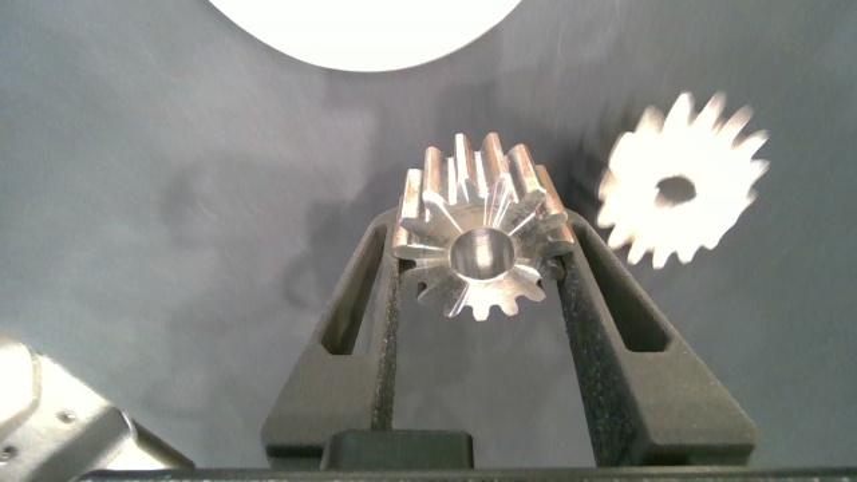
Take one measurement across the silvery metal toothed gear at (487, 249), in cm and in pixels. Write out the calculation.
True span ≈ 4.6 cm
Endpoints: (440, 150), (517, 311)
Span in pixels = √((517 − 440)² + (311 − 150)²) = 178 px
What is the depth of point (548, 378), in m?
0.199
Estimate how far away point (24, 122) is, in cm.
15.7
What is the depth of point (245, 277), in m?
0.181
